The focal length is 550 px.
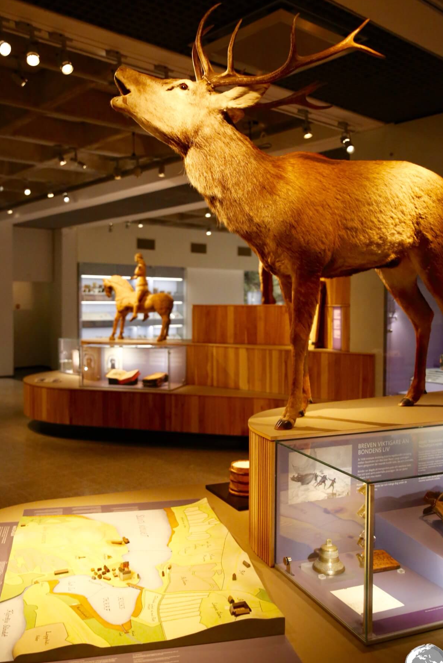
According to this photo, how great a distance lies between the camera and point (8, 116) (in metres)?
5.92

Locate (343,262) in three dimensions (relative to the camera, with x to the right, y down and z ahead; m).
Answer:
(0.49, -0.27, 2.20)

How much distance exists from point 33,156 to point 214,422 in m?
4.18

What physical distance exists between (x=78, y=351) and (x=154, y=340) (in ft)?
3.81

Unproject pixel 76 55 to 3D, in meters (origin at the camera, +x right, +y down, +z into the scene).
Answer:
(-1.18, -2.24, 4.39)

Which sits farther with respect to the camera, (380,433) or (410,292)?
(410,292)

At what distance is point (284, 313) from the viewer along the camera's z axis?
5.91 metres

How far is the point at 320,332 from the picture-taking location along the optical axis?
5789 mm

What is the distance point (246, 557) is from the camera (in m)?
2.03

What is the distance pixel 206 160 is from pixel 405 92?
3275 millimetres

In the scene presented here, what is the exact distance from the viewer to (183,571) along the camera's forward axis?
1.94 m

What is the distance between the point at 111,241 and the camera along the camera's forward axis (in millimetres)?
11742

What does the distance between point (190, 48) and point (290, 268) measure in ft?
7.92

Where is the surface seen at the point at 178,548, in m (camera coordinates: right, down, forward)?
(-0.17, 0.83, 2.12)

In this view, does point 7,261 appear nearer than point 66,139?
No

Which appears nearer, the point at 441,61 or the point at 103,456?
the point at 441,61

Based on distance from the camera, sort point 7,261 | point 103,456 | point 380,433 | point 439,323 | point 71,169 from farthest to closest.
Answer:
point 7,261
point 71,169
point 103,456
point 439,323
point 380,433

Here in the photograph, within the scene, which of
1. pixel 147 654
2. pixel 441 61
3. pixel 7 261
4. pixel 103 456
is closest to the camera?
pixel 147 654

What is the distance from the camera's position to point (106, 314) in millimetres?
11567

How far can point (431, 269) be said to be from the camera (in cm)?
237

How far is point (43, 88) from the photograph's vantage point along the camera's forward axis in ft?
17.1

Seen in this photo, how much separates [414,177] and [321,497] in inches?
53.2

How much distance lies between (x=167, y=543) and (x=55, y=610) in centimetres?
57
